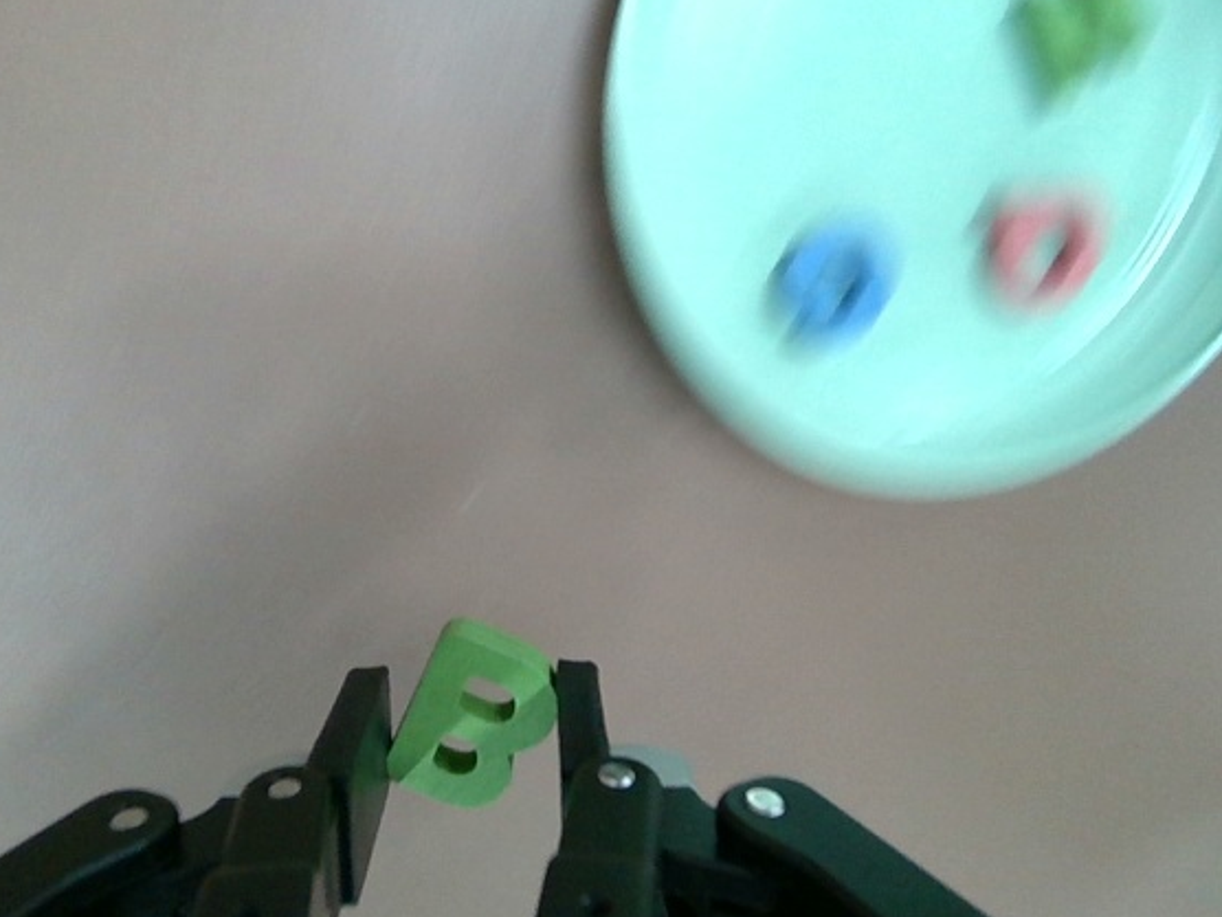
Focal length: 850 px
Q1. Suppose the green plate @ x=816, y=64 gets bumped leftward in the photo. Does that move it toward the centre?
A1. yes

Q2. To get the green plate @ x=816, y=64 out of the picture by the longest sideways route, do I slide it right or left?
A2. left

